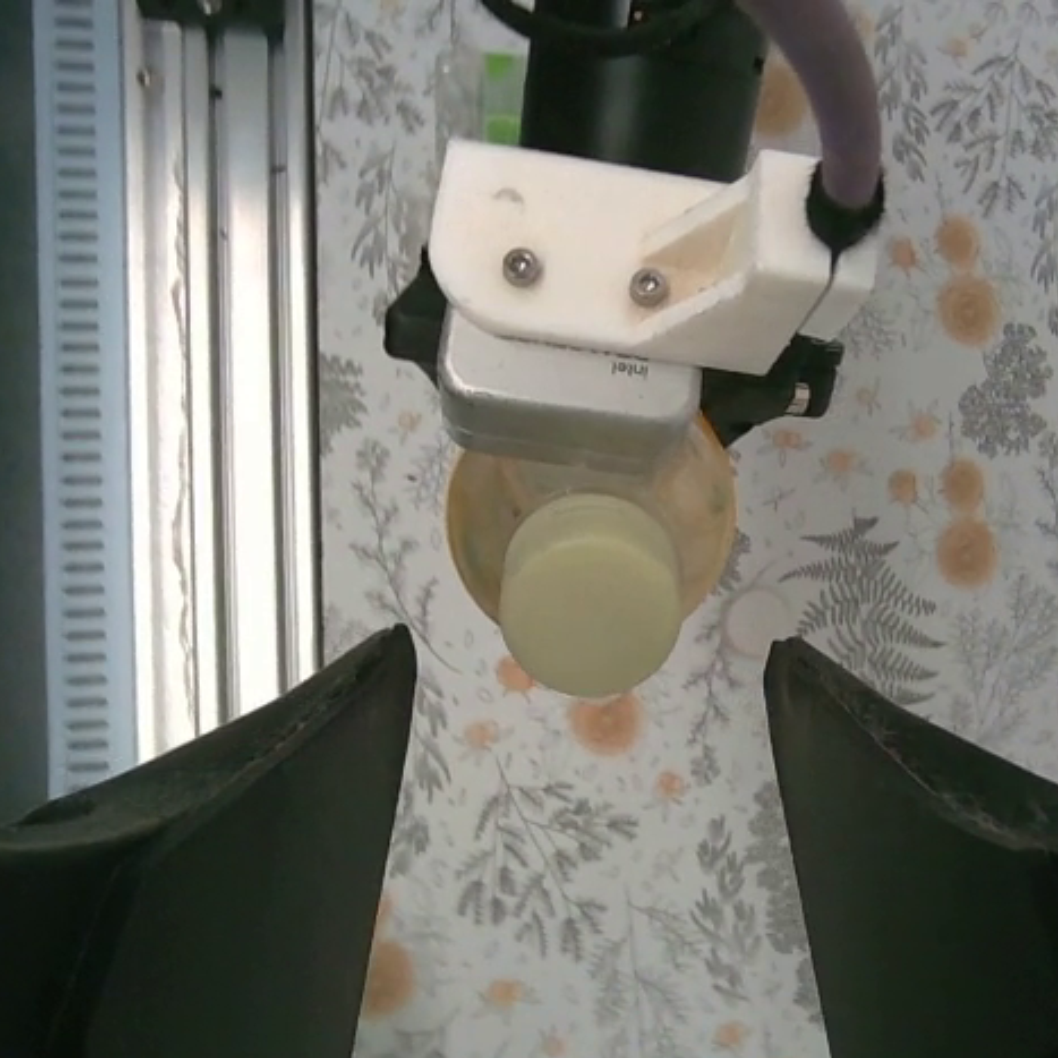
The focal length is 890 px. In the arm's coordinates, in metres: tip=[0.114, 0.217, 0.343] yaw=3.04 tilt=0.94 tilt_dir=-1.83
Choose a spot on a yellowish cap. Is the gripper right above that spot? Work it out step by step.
Yellowish cap: at (590, 608)
Where the gripper would land: (587, 654)
Gap right in the picture ~ -0.002 m
Gap up in the picture ~ 0.008 m
Picture right, in the arm's axes = (cos(yaw), sin(yaw)) = (cos(3.04), sin(3.04)) = (-0.995, 0.101)
Picture up, in the arm's axes = (-sin(yaw), cos(yaw)) = (-0.101, -0.995)
Move = gap right * picture right + gap up * picture up = -0.002 * (-0.995, 0.101) + 0.008 * (-0.101, -0.995) = (0.001, -0.008) m
Goal = tip + move = (0.114, 0.217) + (0.001, -0.008) = (0.115, 0.209) m
Length of the move = sqrt(0.001**2 + (-0.008)**2) = 0.008 m
Lined up (within 0.02 m)? 0.008 < 0.02, so yes
